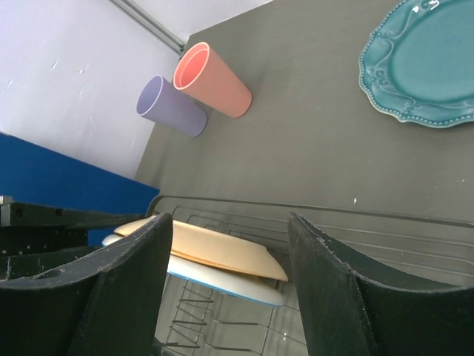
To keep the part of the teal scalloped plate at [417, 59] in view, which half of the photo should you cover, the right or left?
left

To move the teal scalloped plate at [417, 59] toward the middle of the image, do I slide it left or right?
left

